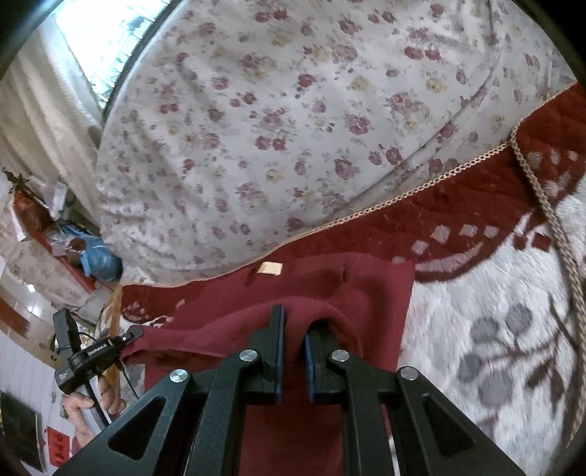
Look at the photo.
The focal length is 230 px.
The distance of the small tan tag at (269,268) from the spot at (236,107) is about 26 cm.
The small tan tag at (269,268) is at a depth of 32 cm.
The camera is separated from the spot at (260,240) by 38 cm.
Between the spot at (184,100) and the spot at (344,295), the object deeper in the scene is the spot at (184,100).
